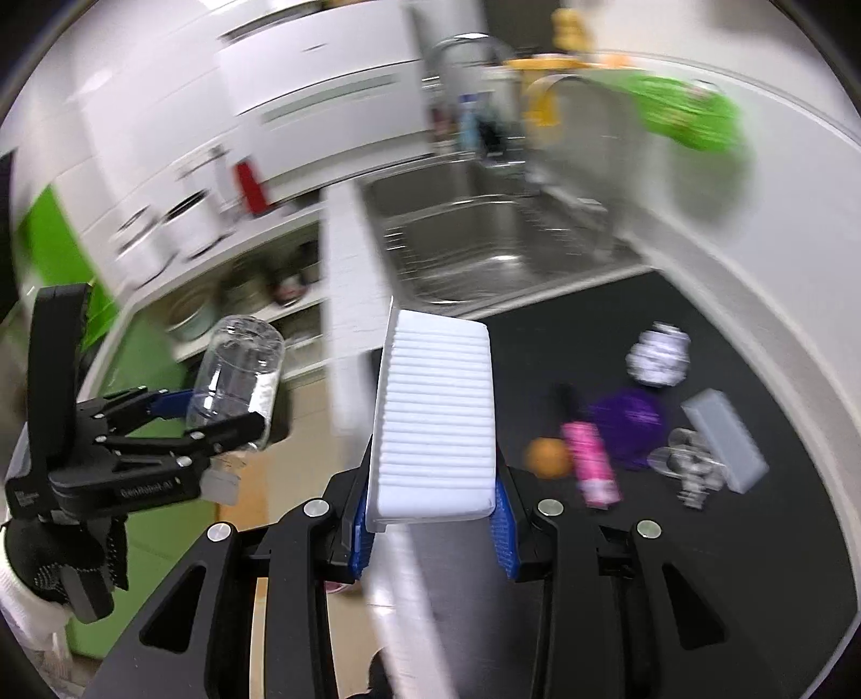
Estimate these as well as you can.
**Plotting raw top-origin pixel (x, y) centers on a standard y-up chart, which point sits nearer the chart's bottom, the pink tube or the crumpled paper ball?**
the crumpled paper ball

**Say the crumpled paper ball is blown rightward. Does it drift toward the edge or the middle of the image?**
the edge

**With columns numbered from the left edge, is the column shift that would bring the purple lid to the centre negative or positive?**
negative

